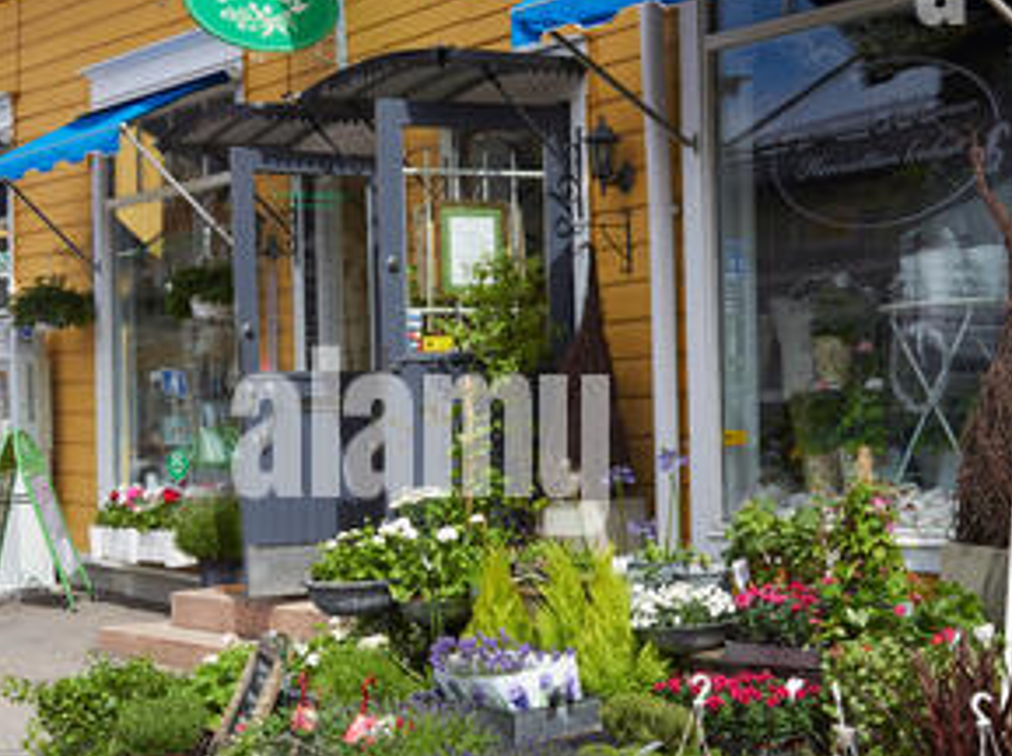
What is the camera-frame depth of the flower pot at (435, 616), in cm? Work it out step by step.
Edges: (403, 616), (472, 611)
True span across the view ~ 29.7 cm
Span in the image = sqrt((472 - 403)**2 + (616 - 611)**2) = 69 px
Focal length ~ 1740 px
Depth = focal length * true span / span in the image = 1740 * 29.7 / 69 = 749.0 cm
